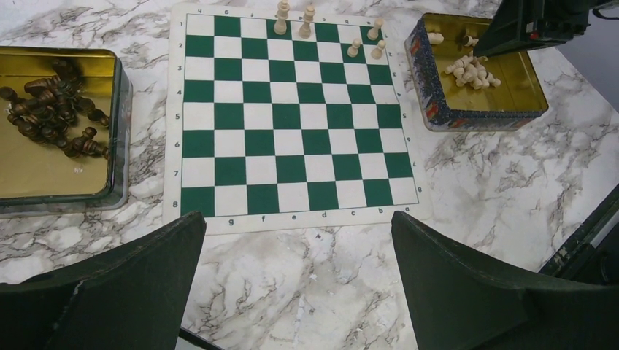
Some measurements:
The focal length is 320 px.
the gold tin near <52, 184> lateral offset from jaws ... Left by 27 cm.
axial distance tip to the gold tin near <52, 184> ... 13 cm.
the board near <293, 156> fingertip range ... 26 cm.
